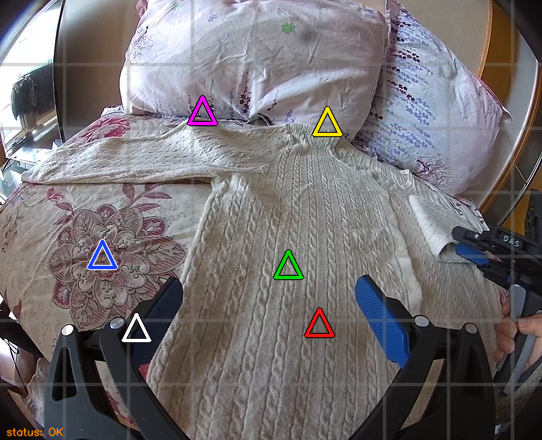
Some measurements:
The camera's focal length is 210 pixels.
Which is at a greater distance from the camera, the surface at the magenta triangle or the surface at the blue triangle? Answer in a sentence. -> It's the surface at the magenta triangle.
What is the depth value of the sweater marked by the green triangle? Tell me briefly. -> 17.0 cm or so.
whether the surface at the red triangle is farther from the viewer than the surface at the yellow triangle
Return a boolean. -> False
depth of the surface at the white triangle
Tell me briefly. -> Somewhere near 6.1 cm.
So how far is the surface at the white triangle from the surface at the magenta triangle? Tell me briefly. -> Looks like 38.0 cm.
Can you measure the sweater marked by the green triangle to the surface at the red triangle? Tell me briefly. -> Roughly 5.5 cm.
